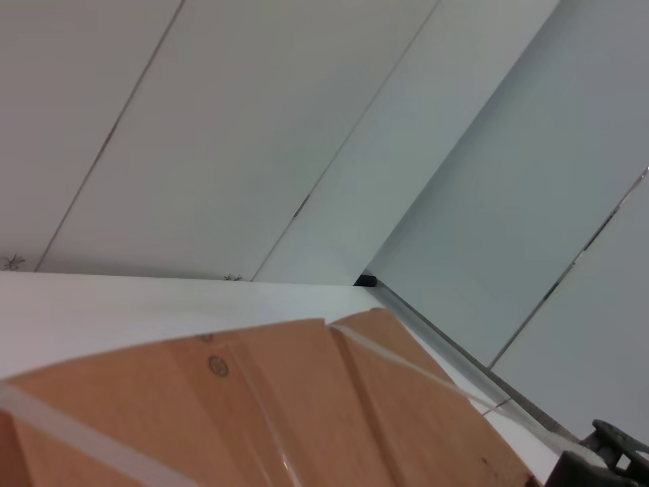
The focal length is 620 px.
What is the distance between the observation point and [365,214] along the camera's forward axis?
121.2cm

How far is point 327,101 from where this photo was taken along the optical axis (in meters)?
0.906

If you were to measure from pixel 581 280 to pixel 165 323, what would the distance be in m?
0.813

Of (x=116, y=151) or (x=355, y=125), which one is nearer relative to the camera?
(x=116, y=151)

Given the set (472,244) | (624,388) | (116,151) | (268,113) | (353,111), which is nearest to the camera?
(116,151)

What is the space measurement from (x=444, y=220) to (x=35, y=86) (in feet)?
3.045

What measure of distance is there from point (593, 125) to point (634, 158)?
100 millimetres

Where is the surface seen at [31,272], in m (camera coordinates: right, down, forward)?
(-0.329, 0.030, 0.719)

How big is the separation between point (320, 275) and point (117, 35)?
703mm

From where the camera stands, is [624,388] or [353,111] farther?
[624,388]

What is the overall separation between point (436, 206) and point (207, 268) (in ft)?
1.962

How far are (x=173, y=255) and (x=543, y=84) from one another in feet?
2.713

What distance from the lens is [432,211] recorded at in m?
1.363

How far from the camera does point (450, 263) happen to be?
4.384 feet

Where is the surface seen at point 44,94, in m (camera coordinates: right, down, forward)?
(-0.271, -0.150, 0.619)

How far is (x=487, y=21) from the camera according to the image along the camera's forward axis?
107.4 cm

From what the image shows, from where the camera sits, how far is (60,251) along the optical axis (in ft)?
2.476

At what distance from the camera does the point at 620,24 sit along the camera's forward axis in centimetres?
119.1

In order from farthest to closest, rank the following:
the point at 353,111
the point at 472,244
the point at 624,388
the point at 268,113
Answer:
the point at 472,244 → the point at 624,388 → the point at 353,111 → the point at 268,113

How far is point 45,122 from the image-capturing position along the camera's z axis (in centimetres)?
63.8

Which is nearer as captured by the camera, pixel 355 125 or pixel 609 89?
pixel 355 125

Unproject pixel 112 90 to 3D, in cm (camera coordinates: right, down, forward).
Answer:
(-22.0, -16.6, 66.5)

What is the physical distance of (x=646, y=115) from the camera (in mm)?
1158
